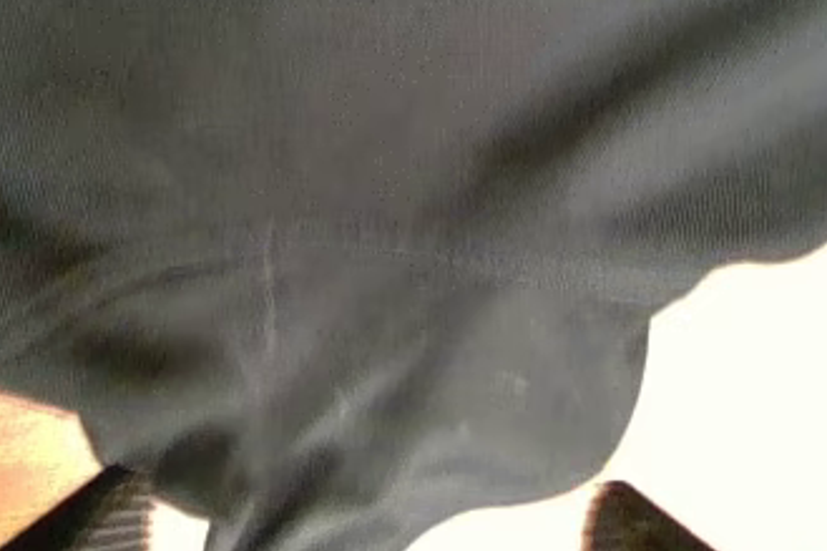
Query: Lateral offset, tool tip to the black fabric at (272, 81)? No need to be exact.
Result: 2 cm to the left
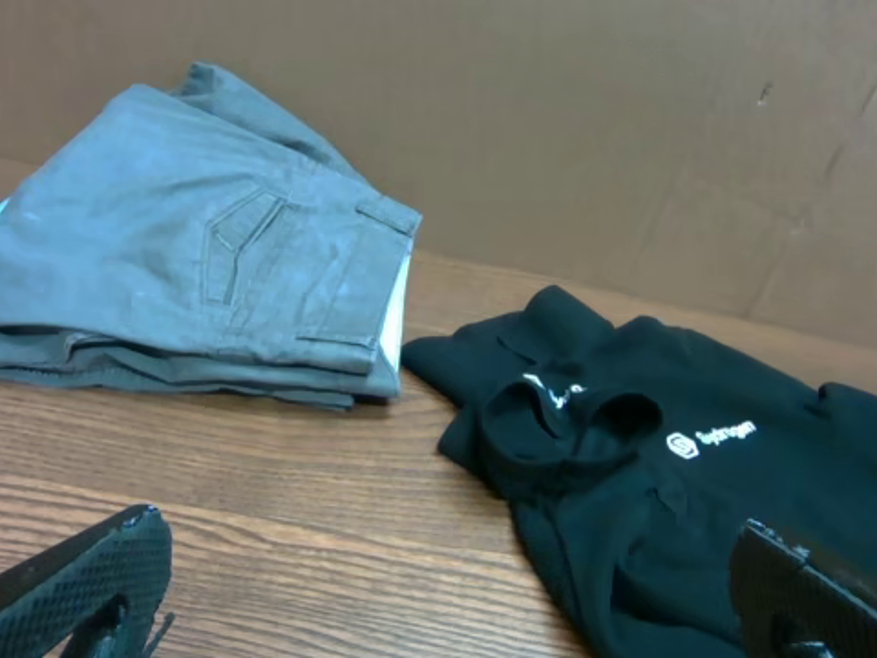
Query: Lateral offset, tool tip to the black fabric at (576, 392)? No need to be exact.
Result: 8 cm to the right
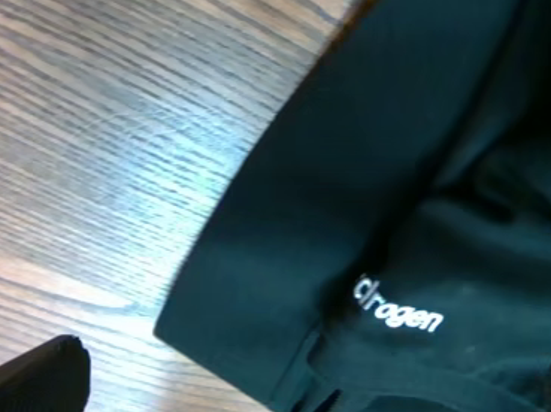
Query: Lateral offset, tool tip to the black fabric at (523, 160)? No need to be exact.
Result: 6 cm to the right
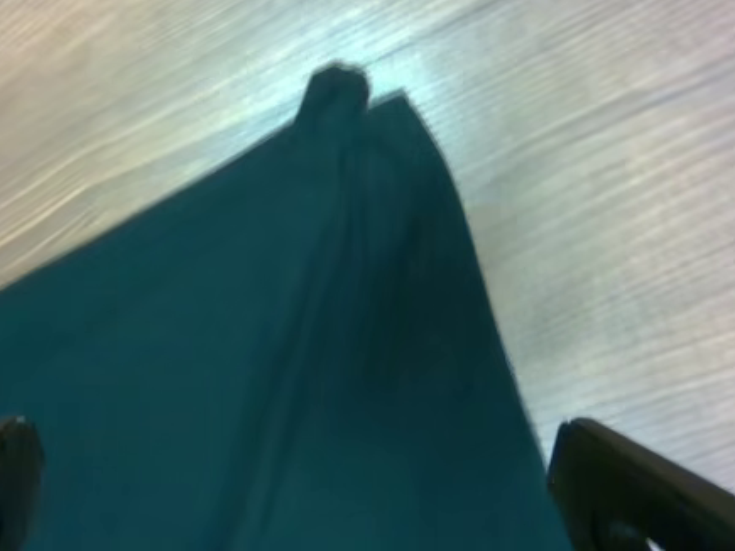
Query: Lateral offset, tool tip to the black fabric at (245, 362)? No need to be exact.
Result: 3 cm to the left
